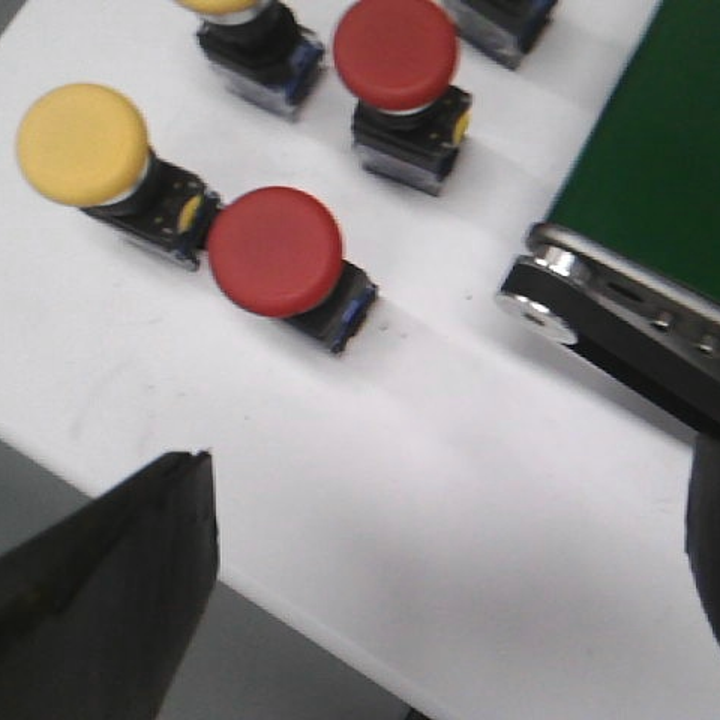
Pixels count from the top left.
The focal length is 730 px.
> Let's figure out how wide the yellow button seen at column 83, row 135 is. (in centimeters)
roughly 3.7 centimeters
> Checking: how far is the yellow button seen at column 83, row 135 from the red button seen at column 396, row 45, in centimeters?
roughly 9.4 centimeters
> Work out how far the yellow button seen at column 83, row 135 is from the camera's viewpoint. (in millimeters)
roughly 214 millimeters
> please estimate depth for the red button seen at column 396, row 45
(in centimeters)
roughly 21.9 centimeters
